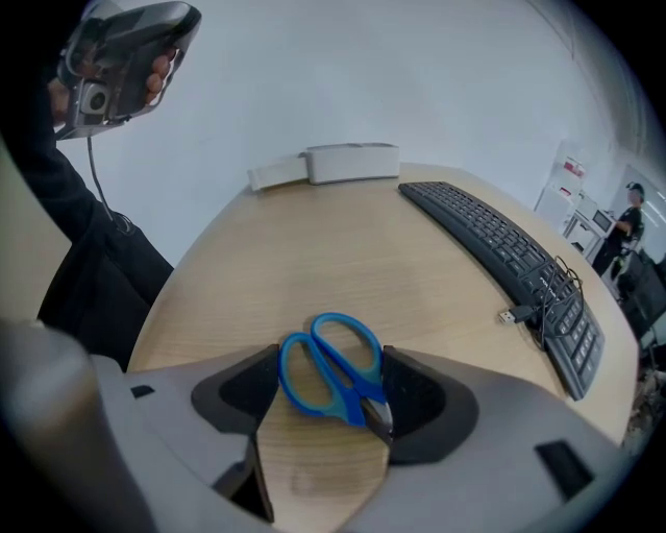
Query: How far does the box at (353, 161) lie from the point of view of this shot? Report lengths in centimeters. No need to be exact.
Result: 35 centimeters or so.
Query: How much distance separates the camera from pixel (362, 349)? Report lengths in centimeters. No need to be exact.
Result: Its depth is about 11 centimeters.
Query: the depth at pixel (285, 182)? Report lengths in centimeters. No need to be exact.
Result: 37 centimeters, roughly.
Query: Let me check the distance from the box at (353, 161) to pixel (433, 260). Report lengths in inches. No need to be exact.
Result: It's about 13 inches.
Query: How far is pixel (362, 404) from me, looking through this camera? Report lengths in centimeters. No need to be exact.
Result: Depth: 7 centimeters.
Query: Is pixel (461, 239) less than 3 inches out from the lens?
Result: no
